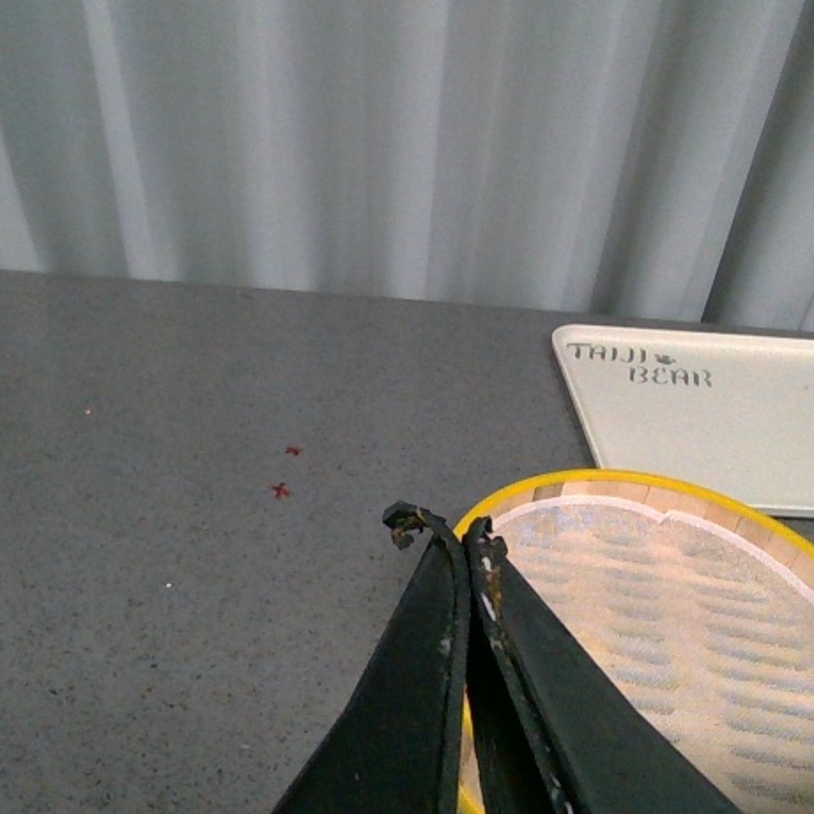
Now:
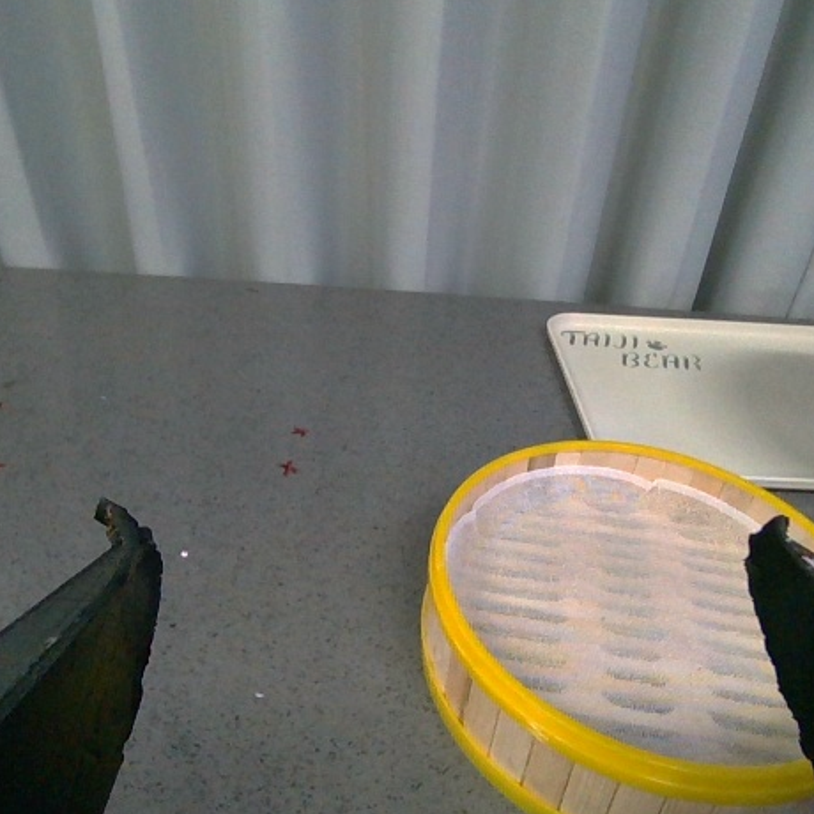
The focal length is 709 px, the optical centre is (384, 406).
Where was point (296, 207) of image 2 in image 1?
[293, 212]
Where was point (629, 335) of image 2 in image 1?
[636, 348]
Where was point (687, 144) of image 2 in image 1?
[700, 151]
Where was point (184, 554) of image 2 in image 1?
[169, 585]
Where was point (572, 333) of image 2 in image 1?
[578, 346]
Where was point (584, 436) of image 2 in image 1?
[592, 458]
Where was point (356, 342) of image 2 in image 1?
[354, 353]
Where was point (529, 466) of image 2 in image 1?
[535, 496]
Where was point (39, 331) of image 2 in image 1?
[25, 339]
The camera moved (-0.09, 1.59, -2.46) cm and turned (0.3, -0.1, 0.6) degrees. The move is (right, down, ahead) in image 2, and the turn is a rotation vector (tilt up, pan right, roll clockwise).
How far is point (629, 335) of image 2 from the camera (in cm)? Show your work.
Match in image 1: (636, 348)
Lens distortion: small
Corrected for the turn = (636, 348) rotated by (-0.3, 0.1, -0.6) degrees = (637, 349)
Parallax in y = 349 − 335 = 14 px
Pixels from centre = 349 − 406 = -57 px
Depth = (focal length × move down − pixels from centre × move ahead) / parallax = (709 × 1.59 − (-57) × (-2.46)) / 14 = (1127.31 − 140.22) / 14 = 987.09 / 14 = 70.5 cm
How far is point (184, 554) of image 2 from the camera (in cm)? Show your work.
Match in image 1: (169, 585)
Lens distortion: small
Corrected for the turn = (169, 585) rotated by (-0.3, 0.1, -0.6) degrees = (172, 591)
Parallax in y = 591 − 554 = 37 px
Pixels from centre = 591 − 406 = 185 px
Depth = (focal length × move down − pixels from centre × move ahead) / parallax = (709 × 1.59 − 185 × (-2.46)) / 37 = (1127.31 − (-455.1)) / 37 = 1582.41 / 37 = 42.8 cm
